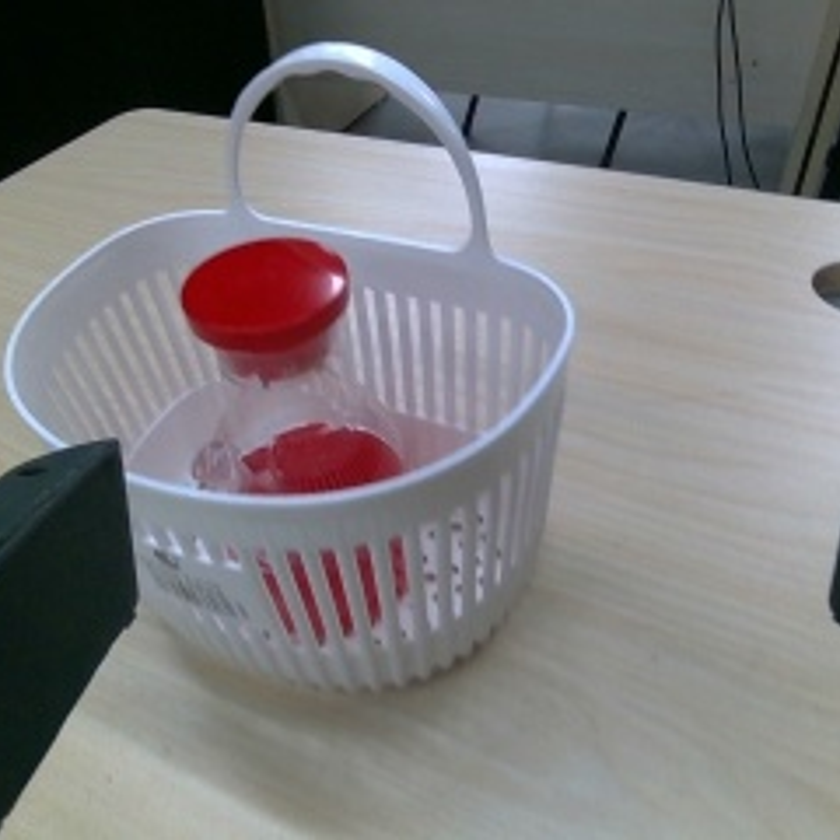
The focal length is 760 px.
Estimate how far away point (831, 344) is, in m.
0.34
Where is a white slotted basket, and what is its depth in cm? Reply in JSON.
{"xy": [495, 376], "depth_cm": 25.0}
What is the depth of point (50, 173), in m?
0.54
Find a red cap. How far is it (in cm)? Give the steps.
Location: (267, 295)
Endpoints: (180, 299), (344, 299)
Size in pixels = 344 - 180 = 164 px
Physical size: about 4.2 cm
Depth = focal length * physical size / size in pixels = 760 * 4.2 / 164 = 19.5 cm
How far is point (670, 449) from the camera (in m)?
0.30
